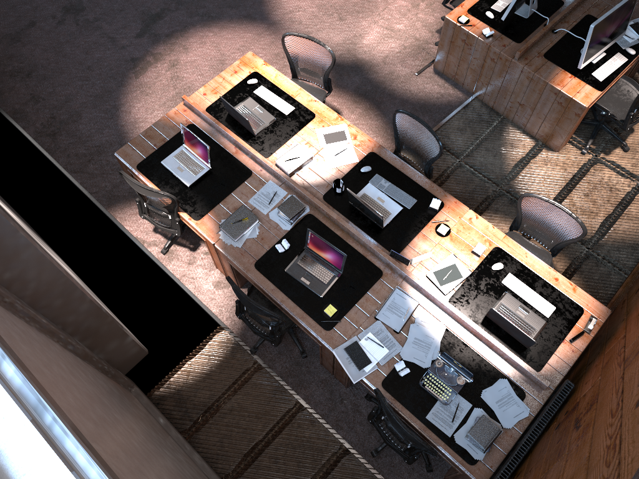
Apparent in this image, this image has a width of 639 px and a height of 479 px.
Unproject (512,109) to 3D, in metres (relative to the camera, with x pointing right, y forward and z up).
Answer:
(2.09, 6.00, 1.41)

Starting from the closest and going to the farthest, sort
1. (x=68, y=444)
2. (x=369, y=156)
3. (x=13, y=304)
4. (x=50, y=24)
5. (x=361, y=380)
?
(x=68, y=444) < (x=13, y=304) < (x=361, y=380) < (x=369, y=156) < (x=50, y=24)

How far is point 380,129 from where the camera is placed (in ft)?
20.0

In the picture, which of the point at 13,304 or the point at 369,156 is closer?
the point at 13,304

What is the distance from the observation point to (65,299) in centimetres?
346

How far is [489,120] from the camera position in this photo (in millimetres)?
6147

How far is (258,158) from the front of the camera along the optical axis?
4.95 metres

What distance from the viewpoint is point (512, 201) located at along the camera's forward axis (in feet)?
18.6

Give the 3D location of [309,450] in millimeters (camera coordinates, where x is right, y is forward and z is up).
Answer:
(-80, 4594, -1754)

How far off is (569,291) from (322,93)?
3.05 meters

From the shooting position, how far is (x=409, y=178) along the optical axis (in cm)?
492

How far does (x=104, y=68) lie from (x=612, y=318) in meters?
6.01

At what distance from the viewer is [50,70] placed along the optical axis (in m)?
6.52

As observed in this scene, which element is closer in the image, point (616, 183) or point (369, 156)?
point (369, 156)

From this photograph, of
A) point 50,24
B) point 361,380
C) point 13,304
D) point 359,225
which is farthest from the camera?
point 50,24

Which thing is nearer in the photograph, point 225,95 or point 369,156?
point 369,156

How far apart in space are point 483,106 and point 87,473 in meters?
5.68

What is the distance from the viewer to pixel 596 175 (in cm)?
580

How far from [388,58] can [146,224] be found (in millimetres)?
3396

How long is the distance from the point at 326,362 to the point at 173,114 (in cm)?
273

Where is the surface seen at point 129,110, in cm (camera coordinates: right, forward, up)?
(-214, 624, 146)

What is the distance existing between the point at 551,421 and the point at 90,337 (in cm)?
336

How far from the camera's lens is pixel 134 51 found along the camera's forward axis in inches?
262
